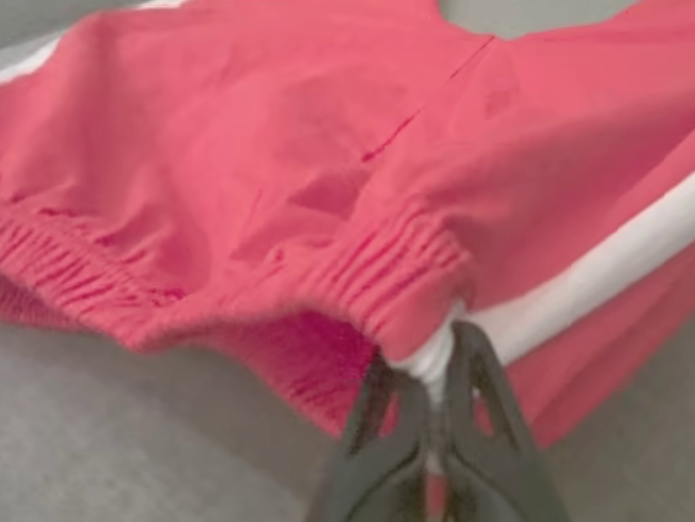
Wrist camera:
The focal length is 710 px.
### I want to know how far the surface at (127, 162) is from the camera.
about 23.2 centimetres

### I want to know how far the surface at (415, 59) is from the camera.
about 31.2 centimetres

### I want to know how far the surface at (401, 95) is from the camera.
about 28.4 centimetres

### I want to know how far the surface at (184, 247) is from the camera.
about 19.7 centimetres

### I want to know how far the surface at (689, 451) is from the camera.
about 18.5 centimetres

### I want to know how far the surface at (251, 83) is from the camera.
about 27.2 centimetres

